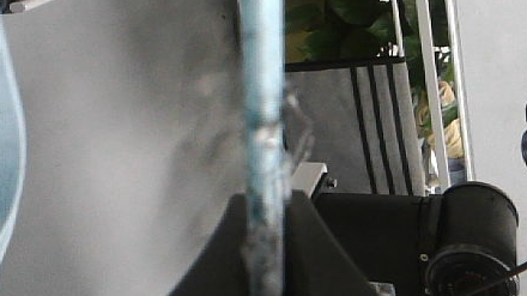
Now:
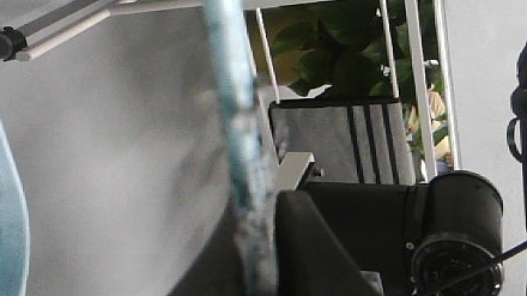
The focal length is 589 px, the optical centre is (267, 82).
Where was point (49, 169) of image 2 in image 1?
[41, 131]
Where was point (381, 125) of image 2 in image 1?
[385, 87]
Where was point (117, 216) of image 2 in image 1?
[113, 189]
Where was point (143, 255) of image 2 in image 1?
[139, 234]
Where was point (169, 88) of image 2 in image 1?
[170, 65]
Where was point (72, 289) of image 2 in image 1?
[62, 259]
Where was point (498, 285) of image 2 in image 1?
moved
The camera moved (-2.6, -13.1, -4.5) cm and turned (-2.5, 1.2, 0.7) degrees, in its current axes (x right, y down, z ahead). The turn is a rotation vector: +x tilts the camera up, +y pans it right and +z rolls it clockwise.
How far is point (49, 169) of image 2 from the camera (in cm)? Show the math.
Same point in image 1: (41, 131)
Lens distortion: small
Corrected for the turn = (41, 131) rotated by (2.5, -1.2, -0.7) degrees = (28, 108)
Disparity in y = 108 - 169 = -61 px
Pixels from centre = 108 - 82 = 26 px
Depth = (focal length * move down - pixels from centre * move ahead) / disparity = (589 * (-13.1) - 26 * (-4.5)) / (-61) = (-7715.9 - (-117)) / (-61) = -7598.9 / (-61) = 124.6 cm
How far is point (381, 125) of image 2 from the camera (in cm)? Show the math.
Same point in image 1: (385, 87)
Lens distortion: small
Corrected for the turn = (385, 87) rotated by (2.5, -1.2, -0.7) degrees = (372, 60)
Disparity in y = 60 - 125 = -65 px
Pixels from centre = 60 - 82 = -22 px
Depth = (focal length * move down - pixels from centre * move ahead) / disparity = (589 * (-13.1) - (-22) * (-4.5)) / (-65) = (-7715.9 - 99) / (-65) = -7814.9 / (-65) = 120.2 cm
